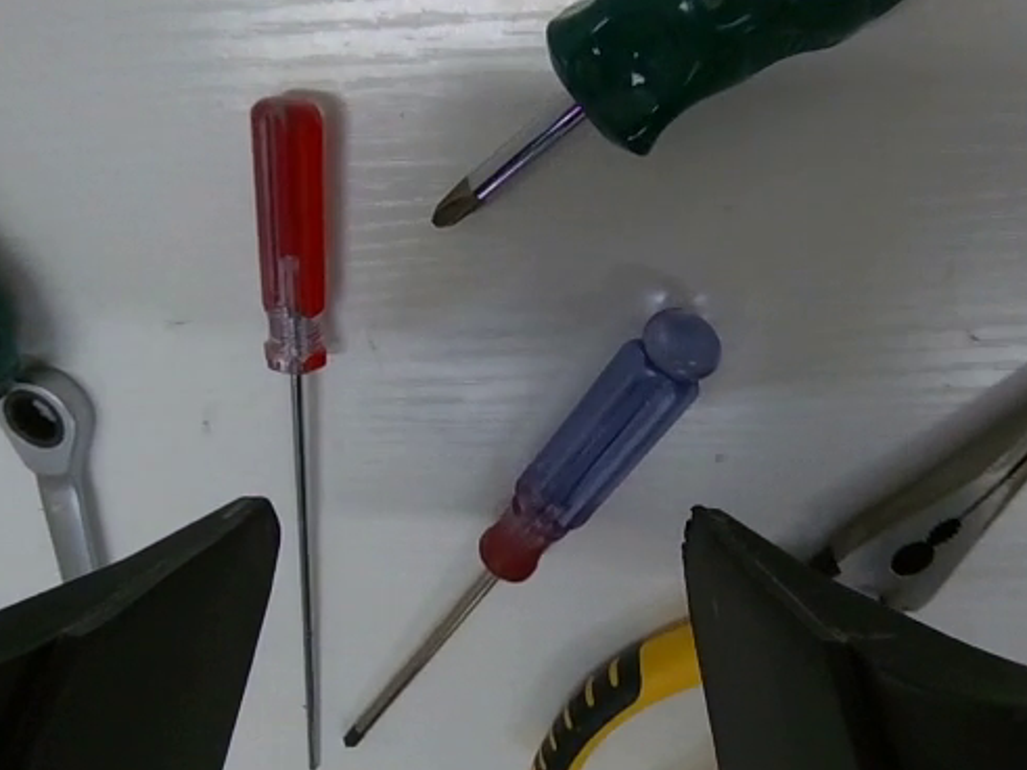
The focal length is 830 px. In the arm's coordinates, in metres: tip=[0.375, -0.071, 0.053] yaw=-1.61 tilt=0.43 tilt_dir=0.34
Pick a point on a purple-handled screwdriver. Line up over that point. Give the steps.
Purple-handled screwdriver: pixel (601, 444)
Going straight down, the gripper lands at: (506, 430)
Gap right in the picture ≈ 0.022 m
Gap up in the picture ≈ 0.004 m
Picture right, in the arm's axes = (cos(yaw), sin(yaw)) = (cos(-1.61), sin(-1.61)) = (-0.039, -0.999)
Picture up, in the arm's axes = (-sin(yaw), cos(yaw)) = (0.999, -0.039)
Move = gap right × picture right + gap up × picture up = 0.022 × (-0.039, -0.999) + 0.004 × (0.999, -0.039) = (0.003, -0.022) m
Goal = tip + move = (0.375, -0.071) + (0.003, -0.022) = (0.378, -0.093) m
Distance to move = √(0.003² + (-0.022)²) = 0.022 m
Lined up already (within 0.02 m)? 0.022 ≥ 0.02, so no
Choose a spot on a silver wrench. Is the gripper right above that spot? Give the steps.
Silver wrench: pixel (49, 453)
Going straight down, the gripper lands at: (506, 430)
Gap right in the picture ≈ -0.113 m
Gap up in the picture ≈ -0.014 m
Picture right, in the arm's axes = (cos(yaw), sin(yaw)) = (cos(-1.61), sin(-1.61)) = (-0.039, -0.999)
Picture up, in the arm's axes = (-sin(yaw), cos(yaw)) = (0.999, -0.039)
Move = gap right × picture right + gap up × picture up = -0.113 × (-0.039, -0.999) + (-0.014) × (0.999, -0.039) = (-0.010, 0.113) m
Goal = tip + move = (0.375, -0.071) + (-0.010, 0.113) = (0.365, 0.042) m
Distance to move = √((-0.010)² + 0.113²) = 0.113 m
Lined up (within 0.02 m)? 0.113 ≥ 0.02, so no
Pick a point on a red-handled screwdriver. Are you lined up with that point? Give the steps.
Red-handled screwdriver: pixel (291, 233)
Going straight down, the gripper lands at: (506, 430)
Gap right in the picture ≈ -0.039 m
Gap up in the picture ≈ 0.045 m
Picture right, in the arm's axes = (cos(yaw), sin(yaw)) = (cos(-1.61), sin(-1.61)) = (-0.039, -0.999)
Picture up, in the arm's axes = (-sin(yaw), cos(yaw)) = (0.999, -0.039)
Move = gap right × picture right + gap up × picture up = -0.039 × (-0.039, -0.999) + 0.045 × (0.999, -0.039) = (0.046, 0.037) m
Goal = tip + move = (0.375, -0.071) + (0.046, 0.037) = (0.421, -0.034) m
Distance to move = √(0.046² + 0.037²) = 0.059 m
Lined up (within 0.02 m)? 0.059 ≥ 0.02, so no
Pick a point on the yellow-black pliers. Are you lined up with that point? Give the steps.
Yellow-black pliers: pixel (615, 714)
Going straight down, the gripper lands at: (506, 430)
Gap right in the picture ≈ 0.029 m
Gap up in the picture ≈ -0.073 m
Picture right, in the arm's axes = (cos(yaw), sin(yaw)) = (cos(-1.61), sin(-1.61)) = (-0.039, -0.999)
Picture up, in the arm's axes = (-sin(yaw), cos(yaw)) = (0.999, -0.039)
Move = gap right × picture right + gap up × picture up = 0.029 × (-0.039, -0.999) + (-0.073) × (0.999, -0.039) = (-0.074, -0.026) m
Goal = tip + move = (0.375, -0.071) + (-0.074, -0.026) = (0.301, -0.097) m
Distance to move = √((-0.074)² + (-0.026)²) = 0.078 m
Lined up (within 0.02 m)? 0.078 ≥ 0.02, so no
